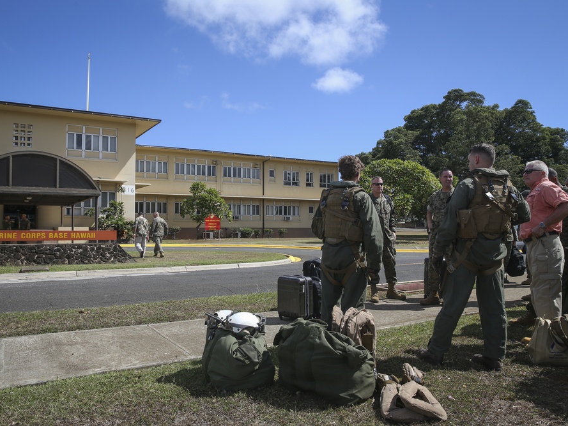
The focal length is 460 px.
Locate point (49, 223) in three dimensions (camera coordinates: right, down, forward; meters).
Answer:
(-13.75, 0.60, 26.79)

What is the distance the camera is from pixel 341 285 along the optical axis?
4633 millimetres

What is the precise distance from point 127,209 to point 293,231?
19.0m

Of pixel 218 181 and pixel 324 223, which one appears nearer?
pixel 324 223

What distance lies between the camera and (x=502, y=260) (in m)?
4.37

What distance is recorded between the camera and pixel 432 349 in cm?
437

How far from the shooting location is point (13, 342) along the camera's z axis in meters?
5.13

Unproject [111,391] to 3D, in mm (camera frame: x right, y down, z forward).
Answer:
(-1371, 1421, 3639)

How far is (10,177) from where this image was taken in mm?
16241

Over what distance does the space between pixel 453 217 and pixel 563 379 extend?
165 cm

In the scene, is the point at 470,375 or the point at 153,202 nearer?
the point at 470,375

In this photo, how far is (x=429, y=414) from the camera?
10.4ft

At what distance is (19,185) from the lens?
54.4 feet

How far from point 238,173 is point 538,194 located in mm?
38603

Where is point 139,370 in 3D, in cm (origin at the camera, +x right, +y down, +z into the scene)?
(-134, 147, 426)

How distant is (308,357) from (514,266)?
460 centimetres

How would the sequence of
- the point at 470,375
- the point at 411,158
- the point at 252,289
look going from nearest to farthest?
1. the point at 470,375
2. the point at 252,289
3. the point at 411,158

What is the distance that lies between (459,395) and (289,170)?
41779 millimetres

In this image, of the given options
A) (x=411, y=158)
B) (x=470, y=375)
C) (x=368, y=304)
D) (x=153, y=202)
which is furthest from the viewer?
(x=411, y=158)

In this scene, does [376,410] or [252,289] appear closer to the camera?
[376,410]

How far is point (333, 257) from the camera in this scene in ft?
15.0

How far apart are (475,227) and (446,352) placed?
1256mm

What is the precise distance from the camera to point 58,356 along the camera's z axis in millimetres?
4653
